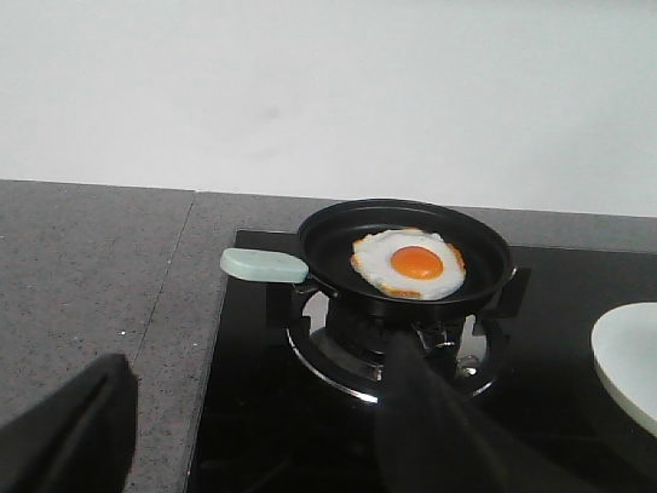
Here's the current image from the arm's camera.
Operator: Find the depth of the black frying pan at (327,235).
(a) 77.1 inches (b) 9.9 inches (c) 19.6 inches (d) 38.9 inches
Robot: c
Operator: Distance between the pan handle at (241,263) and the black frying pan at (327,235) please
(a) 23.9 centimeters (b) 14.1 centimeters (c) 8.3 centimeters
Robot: b
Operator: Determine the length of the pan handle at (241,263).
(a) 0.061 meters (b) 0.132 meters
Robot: a
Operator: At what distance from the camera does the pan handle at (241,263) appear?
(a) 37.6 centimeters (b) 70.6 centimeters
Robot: a
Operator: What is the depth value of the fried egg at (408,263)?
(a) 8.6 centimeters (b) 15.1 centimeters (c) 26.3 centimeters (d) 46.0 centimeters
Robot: d
